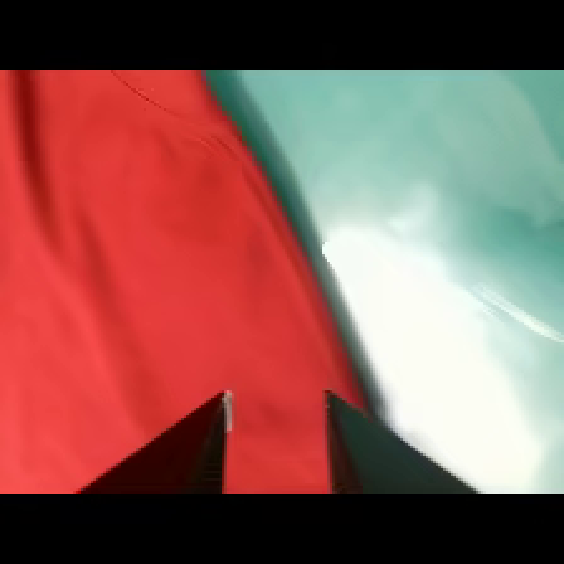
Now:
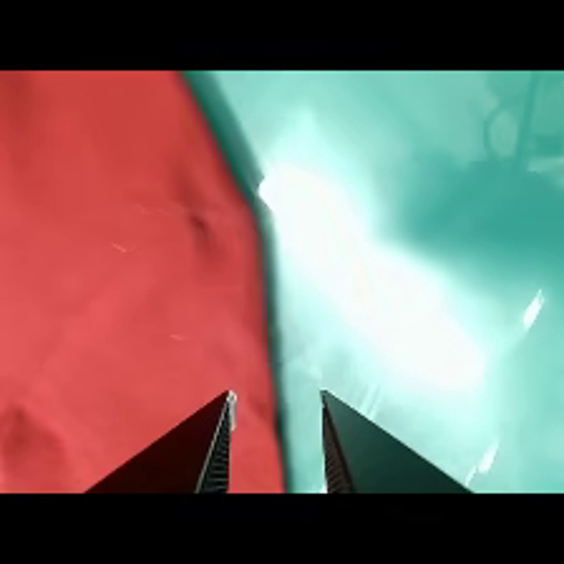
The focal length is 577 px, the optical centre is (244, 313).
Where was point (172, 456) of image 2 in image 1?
on the gripper
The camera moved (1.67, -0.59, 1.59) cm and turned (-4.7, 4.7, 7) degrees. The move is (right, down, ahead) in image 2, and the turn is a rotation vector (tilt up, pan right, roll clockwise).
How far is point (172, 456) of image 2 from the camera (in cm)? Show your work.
In image 1: it moves with the camera, so can't triangulate
Depth by eye ≈ 12.0 cm
